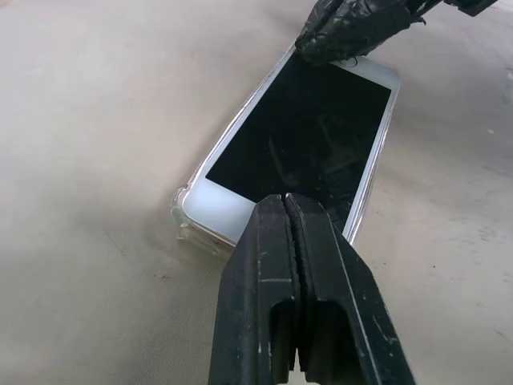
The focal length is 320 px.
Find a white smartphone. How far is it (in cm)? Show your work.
Location: (289, 156)
Edge pixels: (224, 133), (372, 175)
Apparent size = √((372 - 224)² + (175 - 133)²) = 154 px
True size ≈ 6.2 cm
Distance from the camera = focal length × true size / apparent size = 320 × 6.2 / 154 = 12.9 cm
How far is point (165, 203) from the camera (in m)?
0.107
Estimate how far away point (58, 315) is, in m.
0.085
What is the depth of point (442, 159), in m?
0.145
